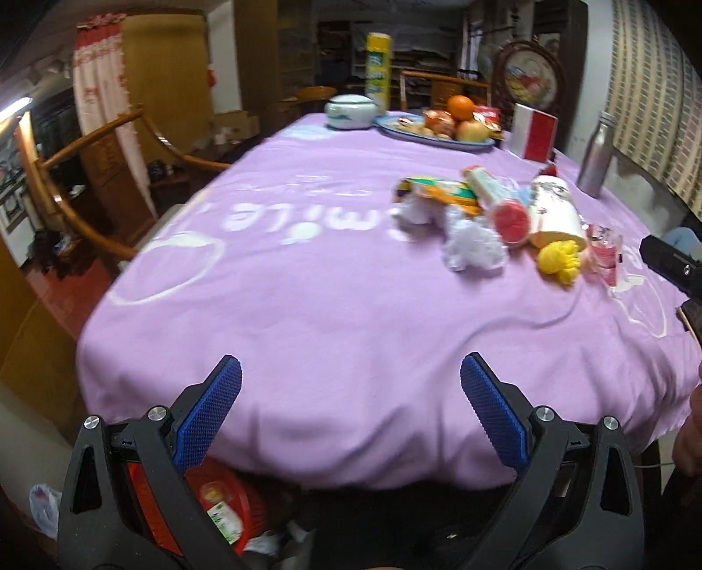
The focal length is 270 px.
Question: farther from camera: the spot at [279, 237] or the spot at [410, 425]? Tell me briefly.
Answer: The spot at [279, 237], by depth.

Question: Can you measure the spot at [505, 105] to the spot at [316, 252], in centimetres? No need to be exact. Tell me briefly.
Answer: That's roughly 73 cm.

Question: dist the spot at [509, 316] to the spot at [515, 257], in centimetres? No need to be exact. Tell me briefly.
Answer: It's about 9 cm.

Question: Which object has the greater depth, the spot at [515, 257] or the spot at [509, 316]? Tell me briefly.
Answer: The spot at [515, 257] is further.

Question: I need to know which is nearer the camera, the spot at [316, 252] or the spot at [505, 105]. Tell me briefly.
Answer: The spot at [316, 252] is closer.

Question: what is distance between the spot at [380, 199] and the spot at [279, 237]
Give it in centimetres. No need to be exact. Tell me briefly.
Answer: Estimated: 14 cm.

